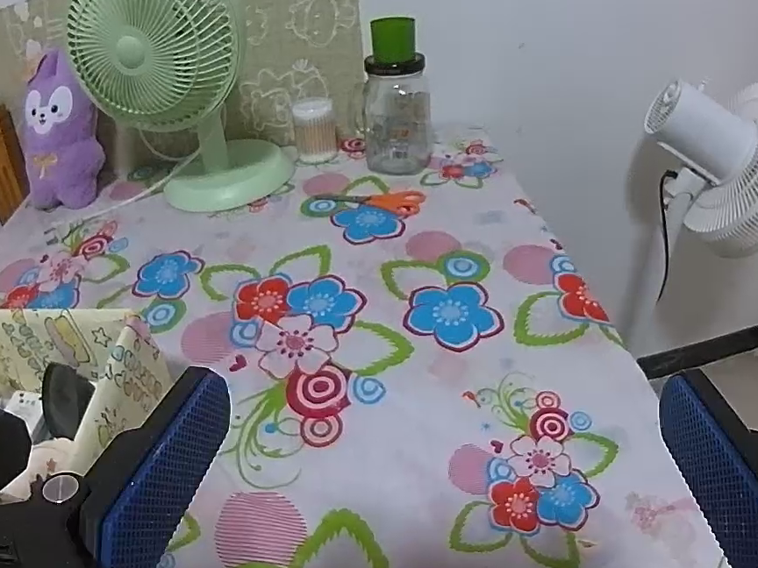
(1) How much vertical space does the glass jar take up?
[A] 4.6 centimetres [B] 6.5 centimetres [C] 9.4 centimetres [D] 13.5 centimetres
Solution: [D]
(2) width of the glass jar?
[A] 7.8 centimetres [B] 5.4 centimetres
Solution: [A]
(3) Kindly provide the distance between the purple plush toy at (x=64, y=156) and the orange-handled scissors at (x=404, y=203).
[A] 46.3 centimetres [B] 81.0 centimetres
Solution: [A]
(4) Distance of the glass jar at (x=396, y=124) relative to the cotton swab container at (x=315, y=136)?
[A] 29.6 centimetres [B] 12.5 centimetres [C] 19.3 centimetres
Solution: [B]
